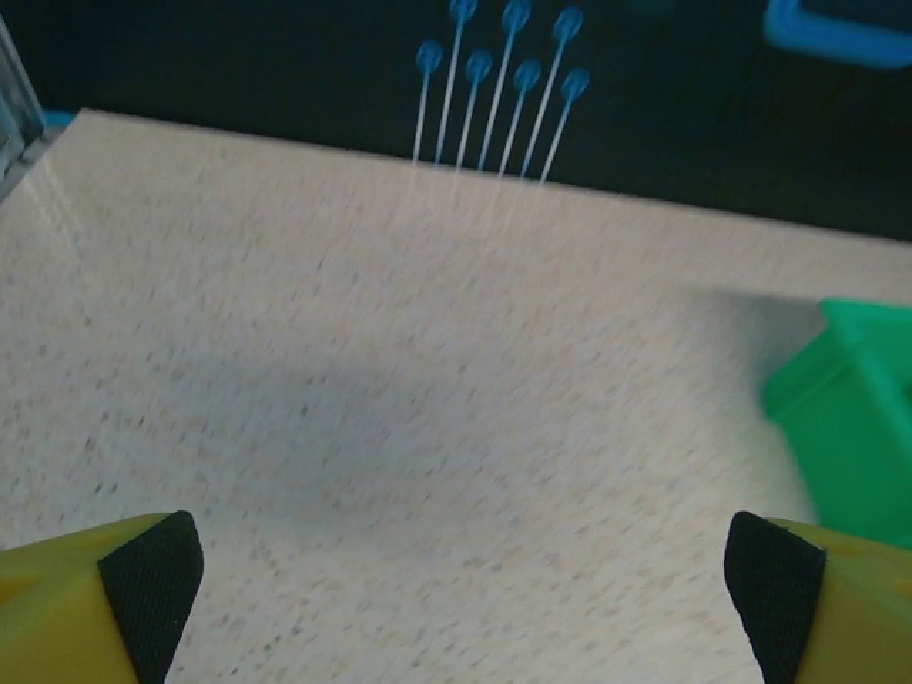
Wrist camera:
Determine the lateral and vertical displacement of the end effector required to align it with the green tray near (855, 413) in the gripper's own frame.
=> right: 21.1 centimetres, down: 9.7 centimetres
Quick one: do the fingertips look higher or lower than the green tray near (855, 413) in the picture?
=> lower
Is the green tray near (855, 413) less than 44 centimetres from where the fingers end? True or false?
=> true
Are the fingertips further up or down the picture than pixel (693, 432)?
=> down
